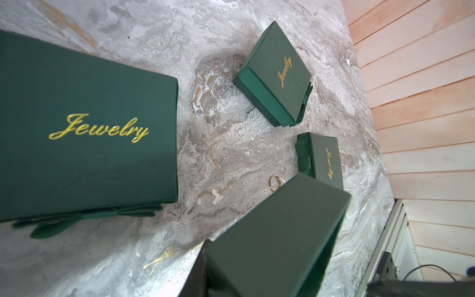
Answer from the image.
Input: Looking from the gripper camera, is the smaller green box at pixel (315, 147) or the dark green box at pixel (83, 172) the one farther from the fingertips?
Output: the smaller green box
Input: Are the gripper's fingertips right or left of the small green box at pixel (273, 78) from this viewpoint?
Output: left
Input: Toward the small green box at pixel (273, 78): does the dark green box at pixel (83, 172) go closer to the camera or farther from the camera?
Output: farther
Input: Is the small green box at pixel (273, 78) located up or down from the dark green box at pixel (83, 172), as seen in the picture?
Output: up
